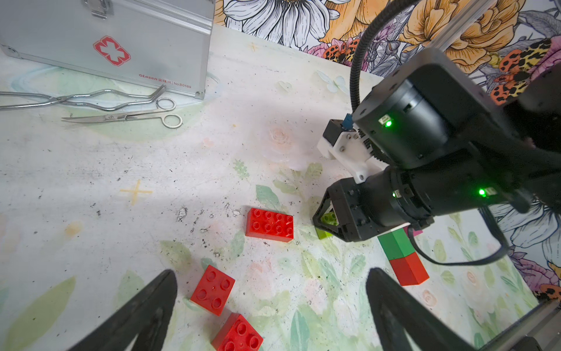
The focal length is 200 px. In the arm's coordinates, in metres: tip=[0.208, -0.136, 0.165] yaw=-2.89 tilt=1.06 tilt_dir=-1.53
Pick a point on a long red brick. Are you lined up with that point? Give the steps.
Long red brick: at (270, 225)
Where the gripper would land if lowered vertically: (230, 291)
Error right in the picture ≈ 0.048 m
Error up in the picture ≈ 0.072 m
Picture right, in the arm's axes = (cos(yaw), sin(yaw)) = (cos(-2.89), sin(-2.89)) = (-0.969, -0.249)
Picture up, in the arm's axes = (-sin(yaw), cos(yaw)) = (0.249, -0.969)
Move = error right × picture right + error up × picture up = 0.048 × (-0.969, -0.249) + 0.072 × (0.249, -0.969) = (-0.029, -0.082) m
Goal = tip + move = (0.208, -0.136) + (-0.029, -0.082) = (0.179, -0.218) m
Length of the move = √((-0.029)² + (-0.082)²) = 0.087 m
Lined up (within 0.02 m)? 0.087 ≥ 0.02, so no
